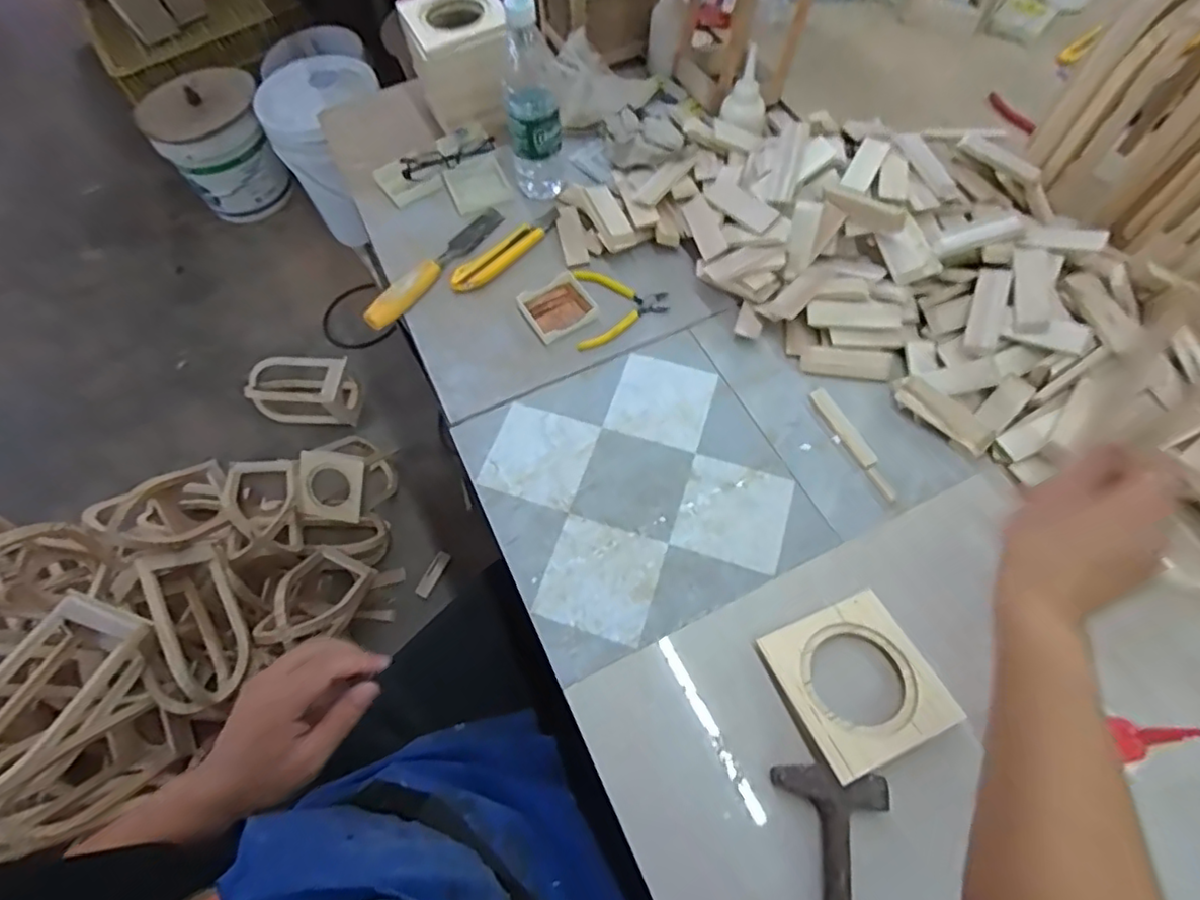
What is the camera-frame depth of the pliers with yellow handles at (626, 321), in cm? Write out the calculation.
Edge pixels: (577, 349), (667, 293)
Physical size across the view: about 12.7 cm
Apparent size = sqrt((667 - 577)^2 + (349 - 293)^2) = 106 px
Focal length: about 610 px
Depth = focal length * physical size / apparent size = 610 * 12.7 / 106 = 73.1 cm
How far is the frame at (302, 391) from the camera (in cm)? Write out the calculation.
Edge pixels: (243, 391), (361, 391)
Physical size across the view: about 29.0 cm
Apparent size = 361 - 243 = 118 px
Depth = focal length * physical size / apparent size = 610 * 29.0 / 118 = 149.9 cm
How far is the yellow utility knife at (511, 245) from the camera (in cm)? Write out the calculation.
Edge pixels: (451, 287), (557, 216)
Physical size across the view: about 16.0 cm
Apparent size = sqrt((557 - 451)^2 + (287 - 216)^2) = 128 px
Depth = focal length * physical size / apparent size = 610 * 16.0 / 128 = 76.2 cm
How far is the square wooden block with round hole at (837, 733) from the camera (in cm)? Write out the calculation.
Edge pixels: (820, 609), (903, 756)
Physical size across the view: about 14.4 cm
Apparent size = sqrt((903 - 820)^2 + (756 - 609)^2) = 169 px
Depth = focal length * physical size / apparent size = 610 * 14.4 / 169 = 52.0 cm
